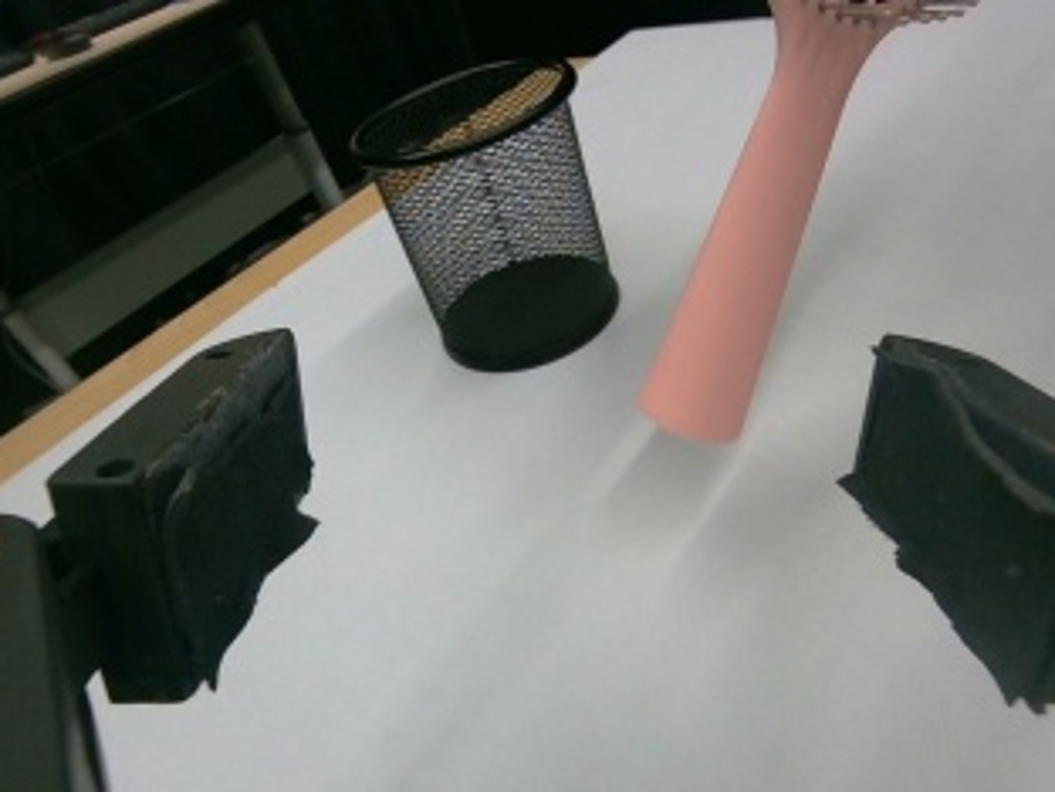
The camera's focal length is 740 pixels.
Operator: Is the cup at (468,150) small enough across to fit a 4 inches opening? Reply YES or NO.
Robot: YES.
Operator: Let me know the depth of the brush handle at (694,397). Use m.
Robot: Around 0.205 meters.
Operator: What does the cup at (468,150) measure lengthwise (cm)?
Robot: Around 12.3 centimeters.
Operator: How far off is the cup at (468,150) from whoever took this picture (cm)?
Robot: Around 25.3 centimeters.
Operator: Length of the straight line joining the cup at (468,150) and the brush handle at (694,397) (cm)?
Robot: Around 12.0 centimeters.
